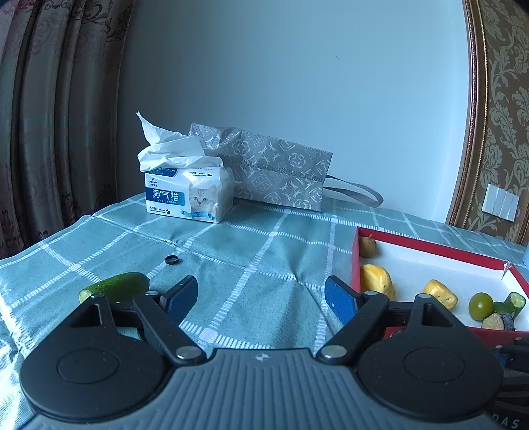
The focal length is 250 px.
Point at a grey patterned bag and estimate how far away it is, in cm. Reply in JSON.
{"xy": [274, 172], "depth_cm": 47.3}
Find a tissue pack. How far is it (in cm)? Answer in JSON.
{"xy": [188, 192], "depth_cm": 35.6}
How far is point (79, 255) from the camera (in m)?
0.24
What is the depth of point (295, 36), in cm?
61.2
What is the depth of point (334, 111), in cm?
66.7
